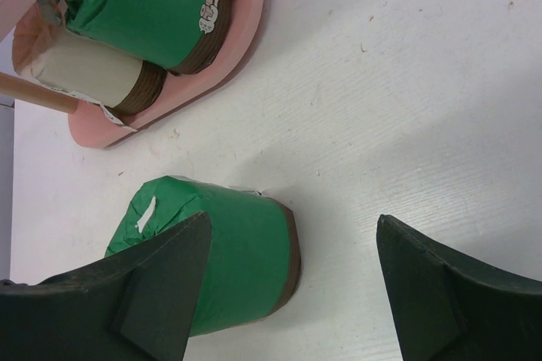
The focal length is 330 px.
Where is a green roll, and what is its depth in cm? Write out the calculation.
Location: (172, 31)
Opposite edges: (86, 36), (225, 36)
Size in the image = 225 - 86 = 139 px
True size ≈ 12.7 cm
Distance from the camera = focal length * true size / size in the image = 330 * 12.7 / 139 = 30.2 cm
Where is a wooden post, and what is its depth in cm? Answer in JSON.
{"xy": [1, 83], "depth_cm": 43.2}
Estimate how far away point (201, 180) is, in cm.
37.6
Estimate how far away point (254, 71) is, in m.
0.36
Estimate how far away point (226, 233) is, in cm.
21.7
